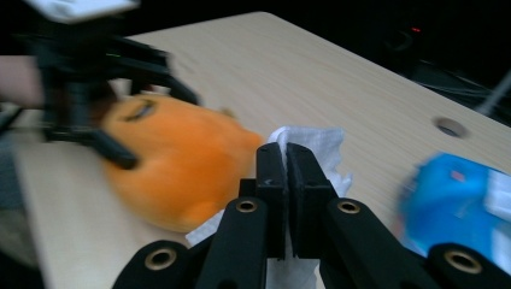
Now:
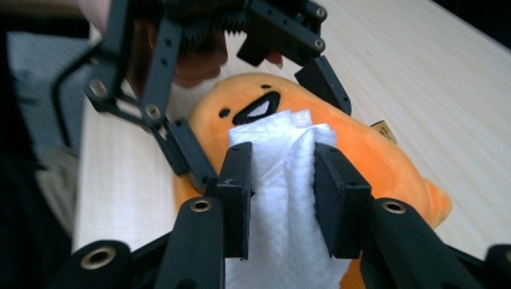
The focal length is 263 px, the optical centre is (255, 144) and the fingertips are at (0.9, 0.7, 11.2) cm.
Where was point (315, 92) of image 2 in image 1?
[179, 97]
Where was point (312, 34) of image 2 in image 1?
[161, 66]
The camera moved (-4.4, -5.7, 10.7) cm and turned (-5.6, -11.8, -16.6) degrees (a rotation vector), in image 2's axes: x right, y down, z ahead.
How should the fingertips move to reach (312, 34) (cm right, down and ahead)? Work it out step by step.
Same point in image 1: (161, 66)
Lens distortion: small
With the camera's turn undone = (161, 66) rotated by (5.6, 11.8, 16.6) degrees = (245, 25)
Disparity in x = 245 - 312 = -67 px
Pixels from centre = 245 - 255 = -10 px
Depth = (focal length * move right - pixels from centre * move ahead) / disparity = (263 * (-4.4) - (-10) * 10.7) / (-67) = (-1157.2 - (-107)) / (-67) = -1050.2 / (-67) = 15.7 cm
Right of the camera = (x - centre x) * depth / focal length = (312 - 255) * 15.7 / 263 = 3.4 cm
Down from the camera = (y - centre y) * depth / focal length = (34 - 144) * 15.7 / 263 = -6.6 cm
From the fingertips = (right, down, depth) - fingertips = (3.4, -6.6, 15.7) - (0.9, 0.7, 11.2) = (2.5, -7.3, 4.5) cm
Is that point where the fingertips would close? no
